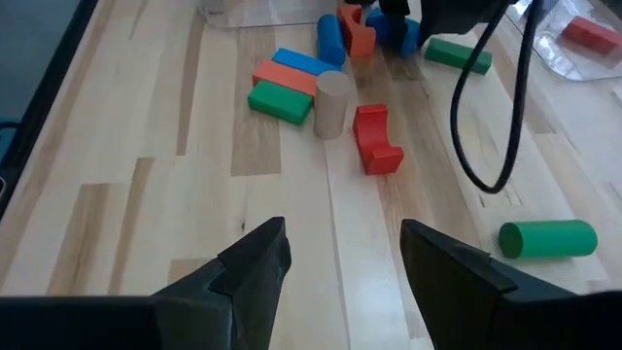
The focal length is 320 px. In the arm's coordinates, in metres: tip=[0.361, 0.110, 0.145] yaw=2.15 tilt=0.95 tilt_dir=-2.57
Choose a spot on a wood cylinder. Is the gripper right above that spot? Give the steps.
Wood cylinder: pixel (330, 102)
Spot straight below the gripper: (328, 312)
Gap right in the image ≈ 0.003 m
Gap up in the image ≈ 0.158 m
Image right, in the arm's axes = (cos(yaw), sin(yaw)) = (cos(2.15), sin(2.15)) = (-0.547, 0.837)
Image up, in the arm's axes = (-sin(yaw), cos(yaw)) = (-0.837, -0.547)
Move = gap right × image right + gap up × image up = 0.003 × (-0.547, 0.837) + 0.158 × (-0.837, -0.547) = (-0.134, -0.084) m
Target = tip + move = (0.361, 0.110) + (-0.134, -0.084) = (0.227, 0.026) m
Distance to move = √((-0.134)² + (-0.084)²) = 0.158 m
Lined up (within 0.02 m)? 0.158 ≥ 0.02, so no
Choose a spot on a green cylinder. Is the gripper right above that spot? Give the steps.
Green cylinder: pixel (549, 238)
Spot straight below the gripper: (328, 312)
Gap right in the image ≈ 0.172 m
Gap up in the image ≈ 0.049 m
Image right, in the arm's axes = (cos(yaw), sin(yaw)) = (cos(2.15), sin(2.15)) = (-0.547, 0.837)
Image up, in the arm's axes = (-sin(yaw), cos(yaw)) = (-0.837, -0.547)
Move = gap right × image right + gap up × image up = 0.172 × (-0.547, 0.837) + 0.049 × (-0.837, -0.547) = (-0.135, 0.117) m
Target = tip + move = (0.361, 0.110) + (-0.135, 0.117) = (0.226, 0.227) m
Distance to move = √((-0.135)² + 0.117²) = 0.179 m
Lined up (within 0.02 m)? 0.179 ≥ 0.02, so no
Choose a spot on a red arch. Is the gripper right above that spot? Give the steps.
Red arch: pixel (377, 141)
Spot straight below the gripper: (328, 312)
Gap right in the image ≈ 0.051 m
Gap up in the image ≈ 0.152 m
Image right, in the arm's axes = (cos(yaw), sin(yaw)) = (cos(2.15), sin(2.15)) = (-0.547, 0.837)
Image up, in the arm's axes = (-sin(yaw), cos(yaw)) = (-0.837, -0.547)
Move = gap right × image right + gap up × image up = 0.051 × (-0.547, 0.837) + 0.152 × (-0.837, -0.547) = (-0.155, -0.040) m
Target = tip + move = (0.361, 0.110) + (-0.155, -0.040) = (0.206, 0.070) m
Distance to move = √((-0.155)² + (-0.040)²) = 0.160 m
Lined up (within 0.02 m)? 0.160 ≥ 0.02, so no
